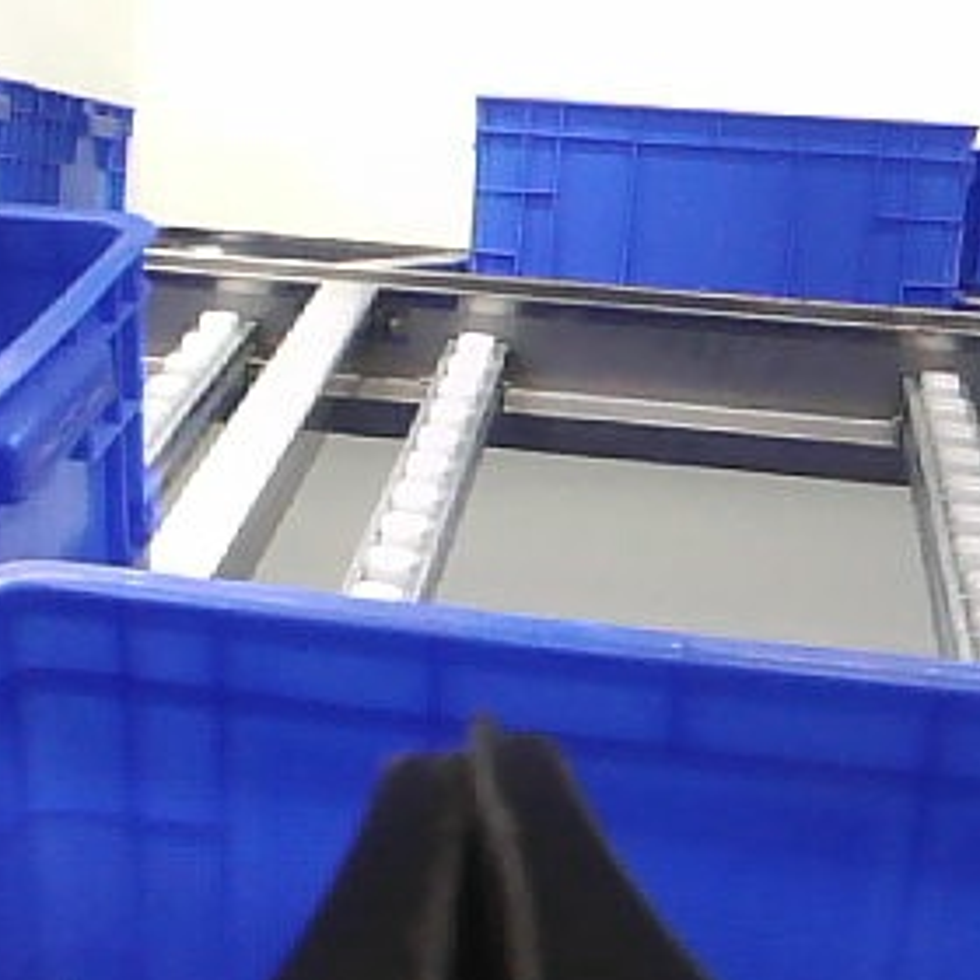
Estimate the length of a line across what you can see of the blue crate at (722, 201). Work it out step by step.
Actual size ≈ 39.8 cm
Opposite edges: (478, 188), (963, 216)
Size in the image = √((963 − 478)² + (216 − 188)²) = 486 px
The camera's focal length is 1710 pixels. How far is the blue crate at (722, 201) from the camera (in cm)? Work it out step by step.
Distance from the camera = focal length × actual size / size in the image = 1710 × 39.8 / 486 = 140.0 cm
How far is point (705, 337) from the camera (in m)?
1.101
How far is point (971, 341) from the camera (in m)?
1.070
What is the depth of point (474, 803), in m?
0.104
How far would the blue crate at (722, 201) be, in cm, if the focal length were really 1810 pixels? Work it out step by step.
Distance from the camera = focal length × actual size / size in the image = 1810 × 39.8 / 486 = 148.2 cm
